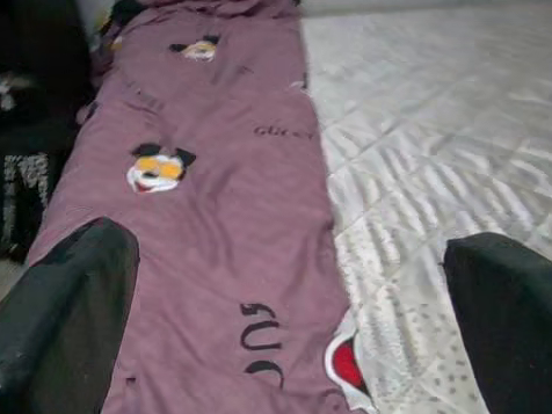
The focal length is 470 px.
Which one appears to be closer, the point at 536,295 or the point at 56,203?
the point at 536,295

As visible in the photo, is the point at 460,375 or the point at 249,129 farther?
the point at 249,129

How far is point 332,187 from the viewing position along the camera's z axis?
2.362 ft

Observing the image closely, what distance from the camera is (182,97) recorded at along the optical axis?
0.916m

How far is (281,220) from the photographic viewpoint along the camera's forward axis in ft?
2.061

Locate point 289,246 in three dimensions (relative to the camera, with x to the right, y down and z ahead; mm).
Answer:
(16, 49, 587)

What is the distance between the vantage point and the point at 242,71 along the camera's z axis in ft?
3.229

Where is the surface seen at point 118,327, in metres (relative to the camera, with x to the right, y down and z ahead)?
(-0.030, 0.023, 0.088)

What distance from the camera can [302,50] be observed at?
3.538 ft

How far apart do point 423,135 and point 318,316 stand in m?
0.457

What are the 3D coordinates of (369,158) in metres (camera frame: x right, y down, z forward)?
(0.150, -0.078, 0.780)

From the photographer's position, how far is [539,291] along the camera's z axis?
73 millimetres

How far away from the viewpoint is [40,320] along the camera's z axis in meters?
0.060

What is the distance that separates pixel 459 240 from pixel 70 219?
65.0 centimetres

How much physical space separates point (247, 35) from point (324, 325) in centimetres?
84.1

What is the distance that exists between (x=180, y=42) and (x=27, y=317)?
1.154m

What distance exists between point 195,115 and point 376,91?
36.7cm

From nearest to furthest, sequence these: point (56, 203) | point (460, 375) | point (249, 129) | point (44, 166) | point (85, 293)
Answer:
point (85, 293) < point (460, 375) < point (56, 203) < point (249, 129) < point (44, 166)

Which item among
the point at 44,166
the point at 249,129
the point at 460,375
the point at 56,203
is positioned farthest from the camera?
the point at 44,166

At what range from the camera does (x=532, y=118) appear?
86.3 centimetres

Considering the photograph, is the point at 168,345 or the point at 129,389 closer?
the point at 129,389

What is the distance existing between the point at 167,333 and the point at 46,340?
0.455m

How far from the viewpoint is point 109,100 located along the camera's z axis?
3.008ft
